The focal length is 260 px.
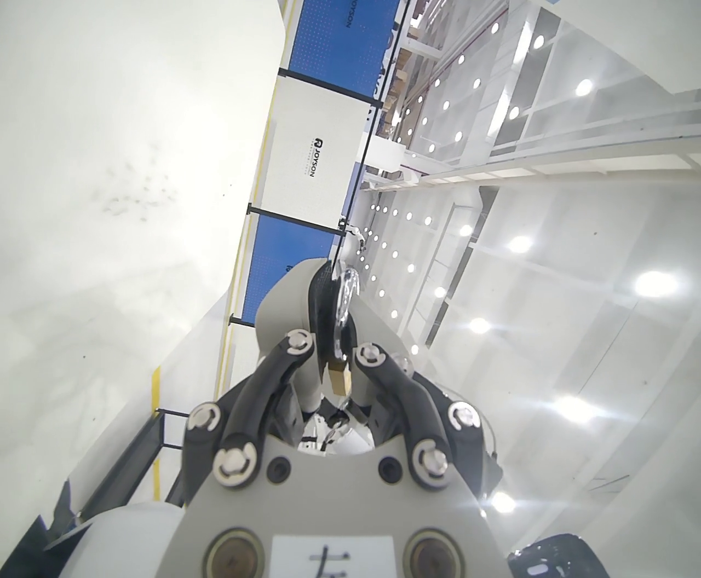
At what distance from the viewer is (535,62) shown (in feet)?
24.979

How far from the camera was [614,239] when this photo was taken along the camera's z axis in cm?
566.6

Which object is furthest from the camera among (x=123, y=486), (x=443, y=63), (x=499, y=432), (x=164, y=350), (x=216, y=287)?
(x=443, y=63)

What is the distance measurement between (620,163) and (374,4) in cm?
611.7

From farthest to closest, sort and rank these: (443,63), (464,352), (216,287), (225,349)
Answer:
(443,63) > (464,352) > (225,349) > (216,287)

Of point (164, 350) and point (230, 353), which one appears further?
point (230, 353)

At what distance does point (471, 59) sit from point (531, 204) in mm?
7116

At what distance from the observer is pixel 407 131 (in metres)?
12.618

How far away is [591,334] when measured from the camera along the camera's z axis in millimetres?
5767

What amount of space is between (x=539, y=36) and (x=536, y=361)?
394.72 inches

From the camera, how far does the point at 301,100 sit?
2642mm

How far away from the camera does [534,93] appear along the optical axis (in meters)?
7.746

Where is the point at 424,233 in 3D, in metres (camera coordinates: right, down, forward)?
(3.564, -2.367, 11.058)

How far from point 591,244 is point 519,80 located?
626.8 centimetres

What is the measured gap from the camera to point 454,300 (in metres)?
9.626

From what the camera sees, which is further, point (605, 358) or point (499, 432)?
point (499, 432)

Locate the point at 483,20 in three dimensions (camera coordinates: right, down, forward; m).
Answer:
(5.364, -10.094, 8.885)

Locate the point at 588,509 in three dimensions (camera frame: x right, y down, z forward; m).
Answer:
(5.215, 4.622, 4.847)

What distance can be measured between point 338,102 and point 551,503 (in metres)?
8.880

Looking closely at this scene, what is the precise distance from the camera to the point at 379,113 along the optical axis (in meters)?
2.749

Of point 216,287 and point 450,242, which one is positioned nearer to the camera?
point 216,287

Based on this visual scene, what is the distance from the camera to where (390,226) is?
1277.3 centimetres

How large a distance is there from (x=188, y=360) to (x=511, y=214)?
971.8cm
